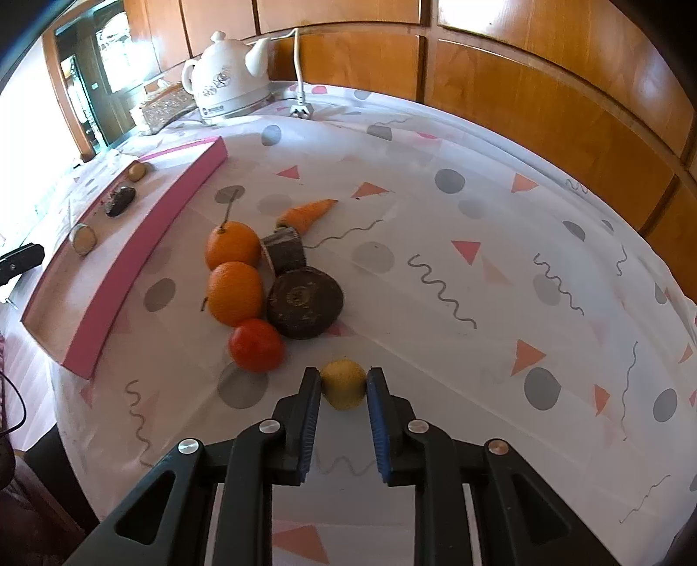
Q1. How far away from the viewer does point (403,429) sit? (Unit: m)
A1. 0.078 m.

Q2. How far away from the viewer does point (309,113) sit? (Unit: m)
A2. 0.317 m.

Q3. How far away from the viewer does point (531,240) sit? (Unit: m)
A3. 0.196 m.

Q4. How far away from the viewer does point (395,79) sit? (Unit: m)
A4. 0.300 m.

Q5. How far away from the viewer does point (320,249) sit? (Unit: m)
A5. 0.195 m.

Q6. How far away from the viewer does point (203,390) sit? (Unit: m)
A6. 0.139 m.

